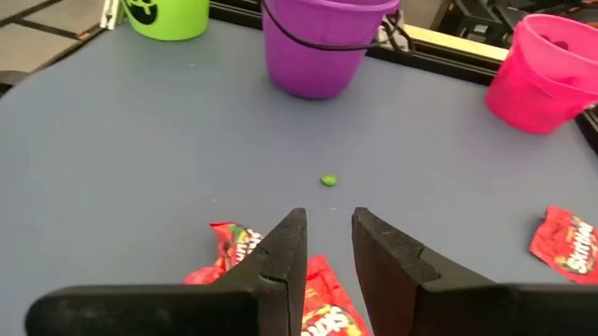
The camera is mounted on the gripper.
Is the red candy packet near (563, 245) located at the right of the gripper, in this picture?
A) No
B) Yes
B)
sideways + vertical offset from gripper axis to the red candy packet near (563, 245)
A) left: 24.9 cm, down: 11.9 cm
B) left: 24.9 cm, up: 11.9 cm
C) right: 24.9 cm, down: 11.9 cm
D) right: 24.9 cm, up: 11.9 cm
C)
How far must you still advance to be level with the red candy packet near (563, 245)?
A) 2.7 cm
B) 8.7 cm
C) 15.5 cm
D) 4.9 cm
C)
